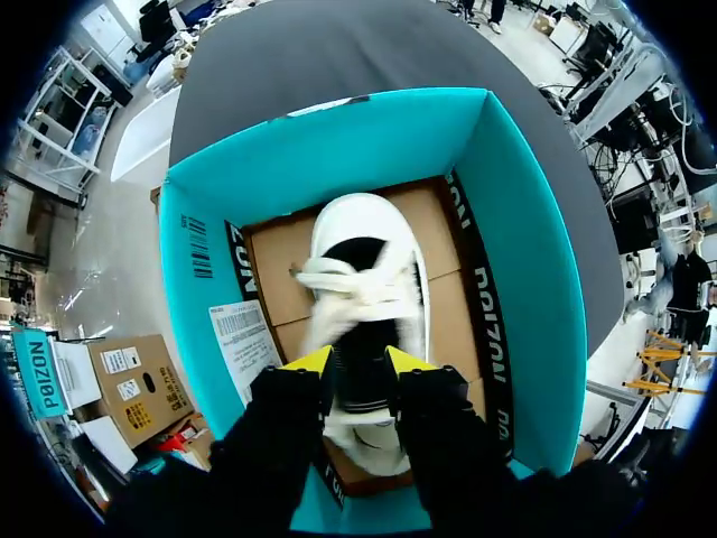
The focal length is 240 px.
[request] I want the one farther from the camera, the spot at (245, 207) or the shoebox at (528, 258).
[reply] The spot at (245, 207).
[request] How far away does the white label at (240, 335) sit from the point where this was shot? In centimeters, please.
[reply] 15.2 cm.
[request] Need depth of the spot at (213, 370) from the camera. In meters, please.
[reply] 0.108 m.
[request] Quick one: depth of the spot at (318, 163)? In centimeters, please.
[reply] 15.8 cm.
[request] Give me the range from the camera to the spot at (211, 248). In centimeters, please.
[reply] 14.8 cm.
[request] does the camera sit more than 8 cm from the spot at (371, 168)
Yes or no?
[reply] Yes.
